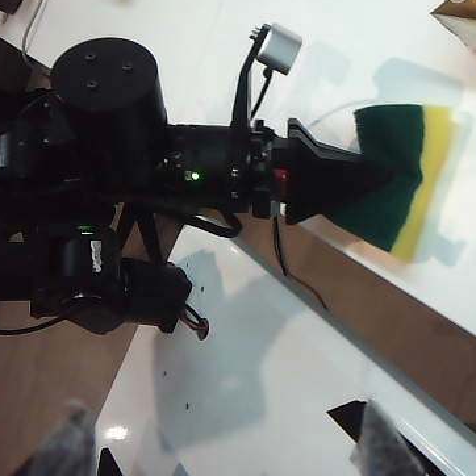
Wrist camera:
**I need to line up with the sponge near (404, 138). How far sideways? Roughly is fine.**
right by 8 centimetres

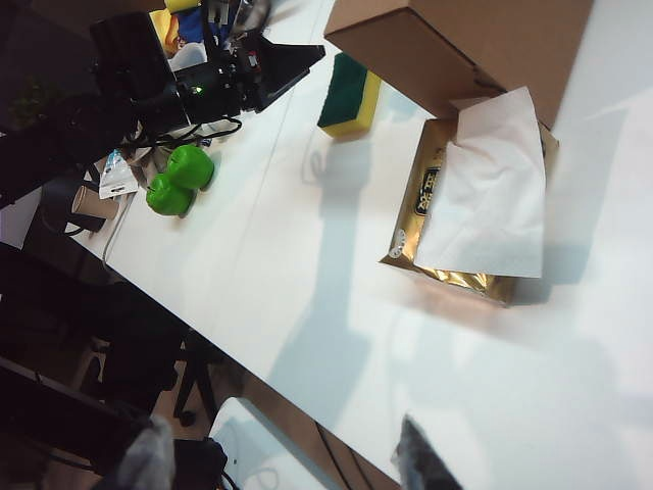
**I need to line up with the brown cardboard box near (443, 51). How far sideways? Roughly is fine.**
right by 8 centimetres

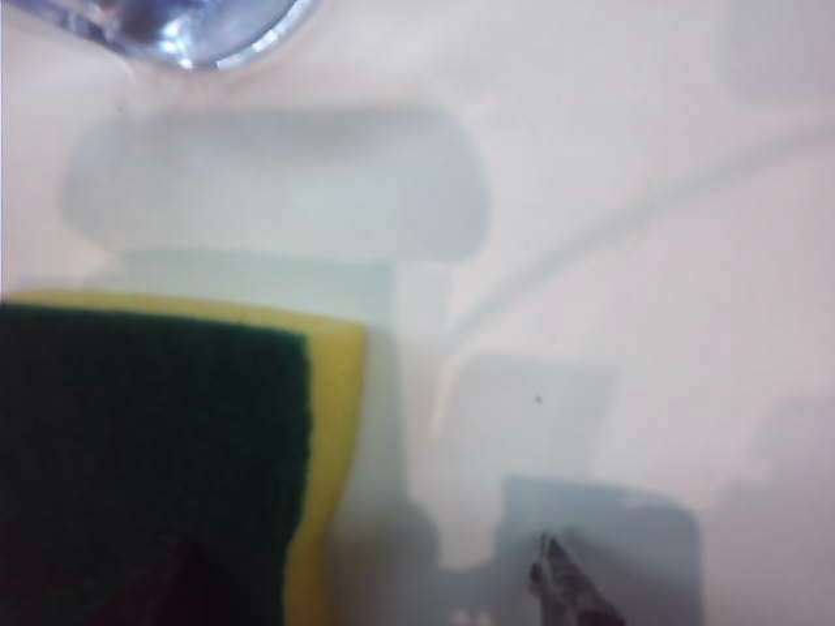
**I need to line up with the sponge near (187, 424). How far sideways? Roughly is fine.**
left by 3 centimetres

